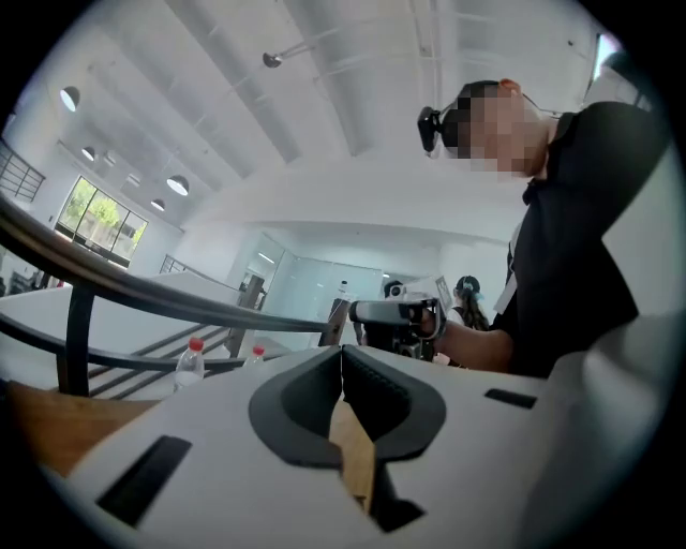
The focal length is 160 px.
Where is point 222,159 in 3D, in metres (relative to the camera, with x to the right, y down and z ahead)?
(-2.725, -2.585, 2.698)

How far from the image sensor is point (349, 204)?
81.42 inches

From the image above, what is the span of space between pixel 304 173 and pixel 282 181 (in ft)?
1.652

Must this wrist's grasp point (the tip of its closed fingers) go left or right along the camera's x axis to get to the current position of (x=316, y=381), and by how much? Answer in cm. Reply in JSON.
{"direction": "left", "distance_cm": 2.2}

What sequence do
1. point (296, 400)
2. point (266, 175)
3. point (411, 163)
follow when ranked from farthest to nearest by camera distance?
1. point (266, 175)
2. point (411, 163)
3. point (296, 400)

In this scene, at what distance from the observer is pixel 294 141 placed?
2.501 m

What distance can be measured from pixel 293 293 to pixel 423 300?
423.7 cm

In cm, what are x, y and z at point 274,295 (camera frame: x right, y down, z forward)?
(-179.3, 58.5, 405.6)

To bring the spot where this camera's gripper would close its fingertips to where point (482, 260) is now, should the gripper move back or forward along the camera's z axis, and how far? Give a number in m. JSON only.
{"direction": "forward", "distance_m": 1.274}

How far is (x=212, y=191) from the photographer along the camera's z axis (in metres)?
3.710

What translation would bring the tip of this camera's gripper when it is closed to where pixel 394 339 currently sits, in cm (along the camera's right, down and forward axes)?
(6.2, 3.6, 9.3)

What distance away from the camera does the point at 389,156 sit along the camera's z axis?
2.156 metres

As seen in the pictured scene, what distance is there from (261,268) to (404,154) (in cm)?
377.1

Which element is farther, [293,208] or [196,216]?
[196,216]

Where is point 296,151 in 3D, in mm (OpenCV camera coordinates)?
(-934, -2442, 2732)

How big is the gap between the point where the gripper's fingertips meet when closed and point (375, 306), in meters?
0.091

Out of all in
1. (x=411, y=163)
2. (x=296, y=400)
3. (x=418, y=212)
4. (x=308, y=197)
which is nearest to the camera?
(x=296, y=400)

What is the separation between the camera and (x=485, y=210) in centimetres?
143.2

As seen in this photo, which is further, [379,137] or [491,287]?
[379,137]

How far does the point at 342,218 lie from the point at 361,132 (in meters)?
1.554

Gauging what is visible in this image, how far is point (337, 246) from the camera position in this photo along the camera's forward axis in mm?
4082

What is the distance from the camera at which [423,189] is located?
1777 millimetres

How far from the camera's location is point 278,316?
2.400 feet

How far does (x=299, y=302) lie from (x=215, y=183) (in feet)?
13.377

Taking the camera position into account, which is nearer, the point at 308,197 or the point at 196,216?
the point at 308,197

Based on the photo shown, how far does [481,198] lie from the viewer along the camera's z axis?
1.483 meters

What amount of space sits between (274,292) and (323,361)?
4372mm
